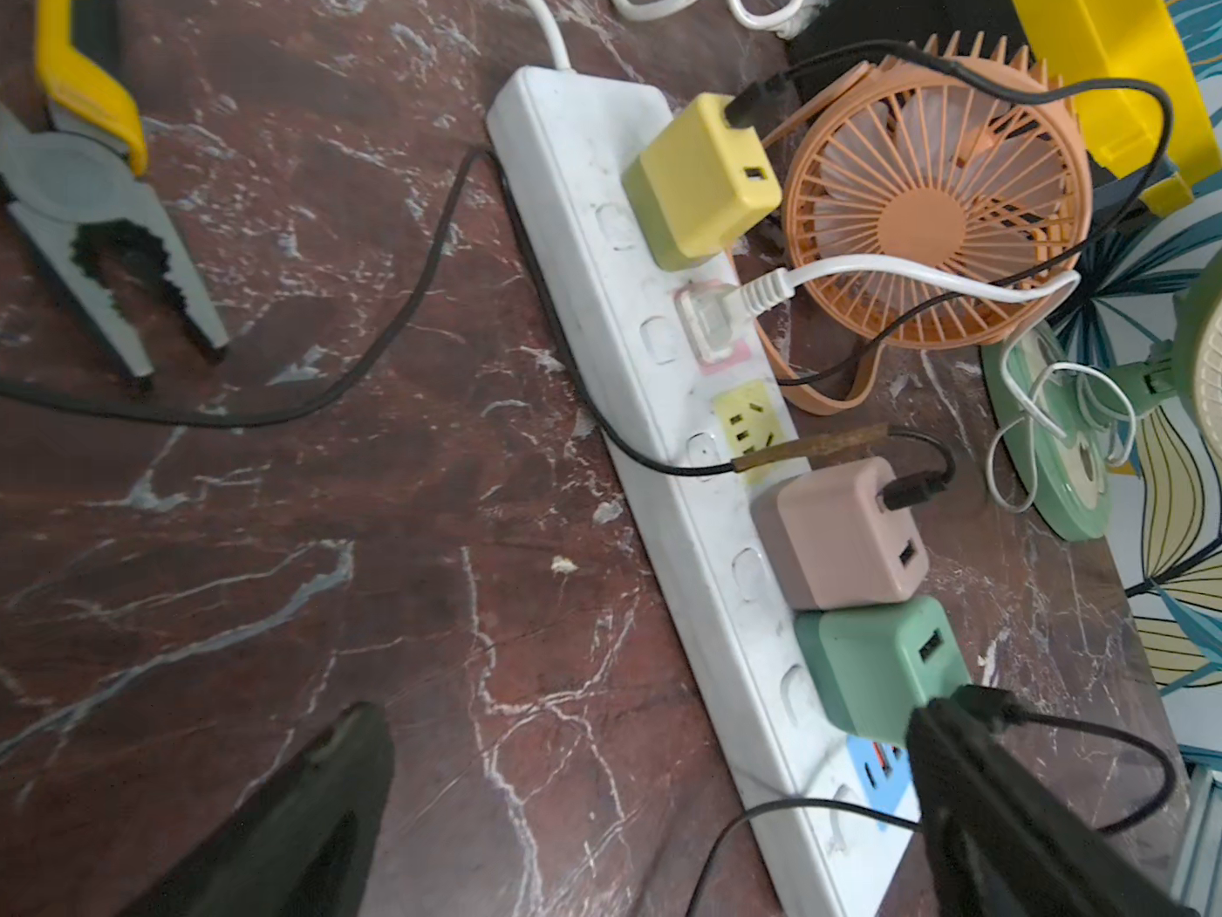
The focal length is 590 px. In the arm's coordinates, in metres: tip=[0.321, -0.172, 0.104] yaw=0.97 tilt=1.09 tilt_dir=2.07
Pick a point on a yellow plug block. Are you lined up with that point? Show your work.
Yellow plug block: pixel (699, 181)
Going straight down, the gripper lands at: (429, 710)
Gap right in the image ≈ 0.043 m
Gap up in the image ≈ 0.151 m
Image right, in the arm's axes = (cos(yaw), sin(yaw)) = (cos(0.97), sin(0.97)) = (0.565, 0.825)
Image up, in the arm's axes = (-sin(yaw), cos(yaw)) = (-0.825, 0.565)
Move = gap right × image right + gap up × image up = 0.043 × (0.565, 0.825) + 0.151 × (-0.825, 0.565) = (-0.100, 0.121) m
Target = tip + move = (0.321, -0.172) + (-0.100, 0.121) = (0.221, -0.051) m
Length of the move = √((-0.100)² + 0.121²) = 0.157 m
Lined up (within 0.02 m)? 0.157 ≥ 0.02, so no
